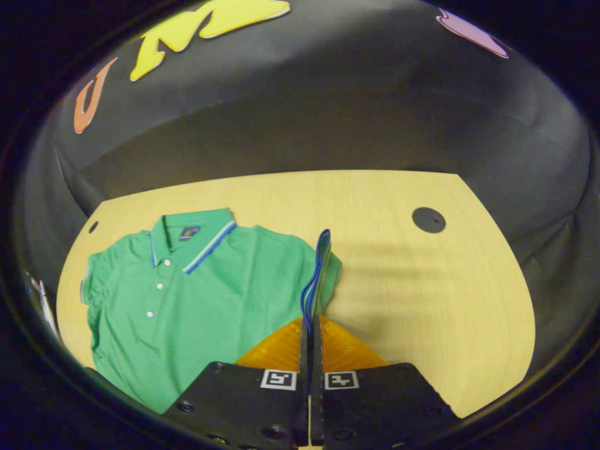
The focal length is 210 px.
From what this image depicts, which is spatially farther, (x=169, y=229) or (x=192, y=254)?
(x=169, y=229)

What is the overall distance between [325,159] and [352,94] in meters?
0.147

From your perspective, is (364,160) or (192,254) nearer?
(192,254)

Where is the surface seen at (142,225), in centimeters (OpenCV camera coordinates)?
(-34.1, -0.3, 33.1)

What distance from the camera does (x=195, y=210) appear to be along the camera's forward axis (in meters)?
0.337

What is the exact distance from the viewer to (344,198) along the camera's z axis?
0.306 meters

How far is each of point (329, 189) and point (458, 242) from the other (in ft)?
0.741

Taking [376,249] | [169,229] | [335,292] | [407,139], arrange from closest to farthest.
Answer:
1. [335,292]
2. [376,249]
3. [407,139]
4. [169,229]

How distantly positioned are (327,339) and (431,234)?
0.709 ft

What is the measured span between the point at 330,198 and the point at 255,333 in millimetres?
240

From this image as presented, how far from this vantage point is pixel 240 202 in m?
0.336

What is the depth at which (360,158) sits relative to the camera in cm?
32.9

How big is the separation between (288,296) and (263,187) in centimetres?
23.4

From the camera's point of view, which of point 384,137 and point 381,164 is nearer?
point 384,137

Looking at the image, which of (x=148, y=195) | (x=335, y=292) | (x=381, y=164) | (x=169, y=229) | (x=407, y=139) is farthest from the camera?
(x=148, y=195)

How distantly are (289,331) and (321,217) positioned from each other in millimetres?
194

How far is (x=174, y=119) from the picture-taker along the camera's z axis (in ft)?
0.844

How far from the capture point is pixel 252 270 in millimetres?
225

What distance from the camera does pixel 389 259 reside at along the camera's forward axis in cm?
21.4

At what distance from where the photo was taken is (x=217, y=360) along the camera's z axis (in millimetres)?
141

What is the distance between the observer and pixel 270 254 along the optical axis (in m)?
0.240

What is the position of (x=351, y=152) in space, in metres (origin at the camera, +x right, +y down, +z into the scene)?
(0.088, -0.145, 0.318)

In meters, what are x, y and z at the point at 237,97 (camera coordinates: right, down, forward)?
(-0.099, -0.220, 0.232)
